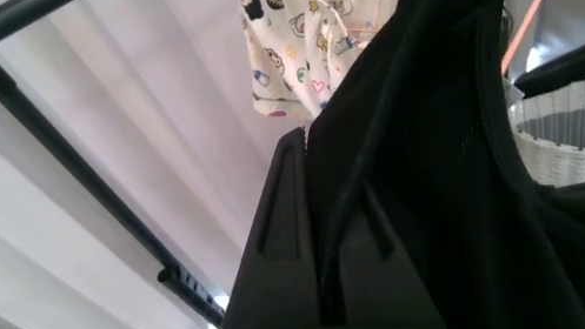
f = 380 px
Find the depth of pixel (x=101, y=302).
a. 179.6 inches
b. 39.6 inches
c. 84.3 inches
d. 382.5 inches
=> b.
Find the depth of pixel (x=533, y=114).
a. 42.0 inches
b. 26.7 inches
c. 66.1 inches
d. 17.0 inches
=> a.
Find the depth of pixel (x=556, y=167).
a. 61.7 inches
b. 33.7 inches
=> b.
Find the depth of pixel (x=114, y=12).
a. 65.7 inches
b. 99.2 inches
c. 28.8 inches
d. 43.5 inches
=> c.
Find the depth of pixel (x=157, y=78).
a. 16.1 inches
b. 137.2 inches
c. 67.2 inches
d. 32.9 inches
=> d.
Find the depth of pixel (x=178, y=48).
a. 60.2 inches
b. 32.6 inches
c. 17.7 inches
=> b.
